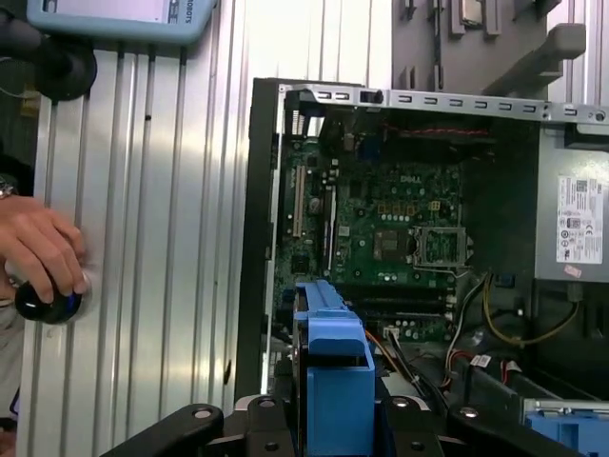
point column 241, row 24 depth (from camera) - 49.3cm
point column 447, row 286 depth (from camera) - 47.1cm
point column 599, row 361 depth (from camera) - 37.2cm
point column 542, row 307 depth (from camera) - 46.7cm
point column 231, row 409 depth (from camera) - 47.9cm
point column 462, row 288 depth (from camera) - 48.2cm
